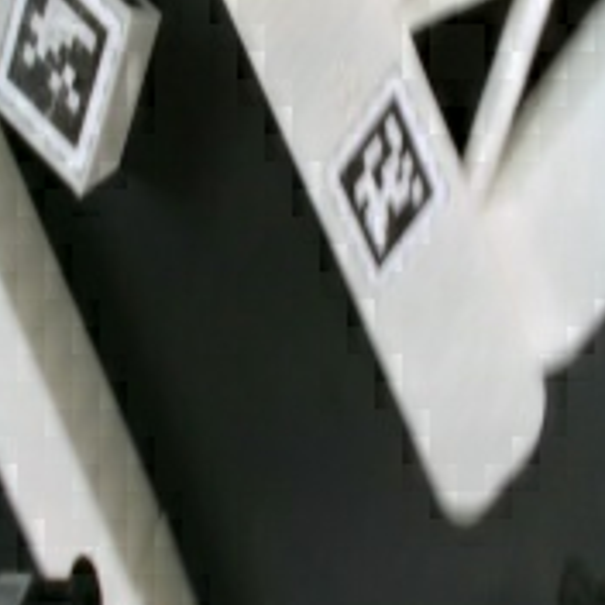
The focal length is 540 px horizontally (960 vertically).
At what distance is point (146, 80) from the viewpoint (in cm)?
16.8

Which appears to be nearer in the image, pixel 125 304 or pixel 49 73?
pixel 49 73

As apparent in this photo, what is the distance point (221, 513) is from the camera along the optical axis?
0.190m

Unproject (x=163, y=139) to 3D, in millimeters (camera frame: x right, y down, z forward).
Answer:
(-44, -29, 171)

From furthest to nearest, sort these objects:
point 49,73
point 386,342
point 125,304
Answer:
point 125,304 > point 386,342 > point 49,73

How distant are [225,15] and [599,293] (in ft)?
0.381

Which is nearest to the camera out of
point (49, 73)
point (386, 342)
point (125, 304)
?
point (49, 73)

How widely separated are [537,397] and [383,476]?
0.174 ft

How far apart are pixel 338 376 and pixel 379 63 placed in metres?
0.063

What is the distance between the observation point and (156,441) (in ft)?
0.610

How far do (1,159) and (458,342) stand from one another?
13.9cm

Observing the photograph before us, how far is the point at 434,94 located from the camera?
0.552 feet

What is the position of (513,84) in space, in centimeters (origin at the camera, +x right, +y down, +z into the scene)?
(5.7, -3.3, 14.8)

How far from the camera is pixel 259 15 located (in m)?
0.144

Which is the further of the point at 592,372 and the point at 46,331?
the point at 592,372

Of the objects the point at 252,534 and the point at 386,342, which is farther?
the point at 252,534

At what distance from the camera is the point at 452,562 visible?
0.194m

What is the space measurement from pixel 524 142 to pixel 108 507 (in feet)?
0.436

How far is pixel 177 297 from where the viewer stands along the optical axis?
0.179 meters

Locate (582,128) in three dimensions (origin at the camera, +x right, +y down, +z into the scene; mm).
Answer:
(73, -25, 143)

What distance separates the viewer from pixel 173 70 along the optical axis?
168mm

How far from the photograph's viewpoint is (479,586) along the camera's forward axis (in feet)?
0.642

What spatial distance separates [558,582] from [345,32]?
13.5 centimetres
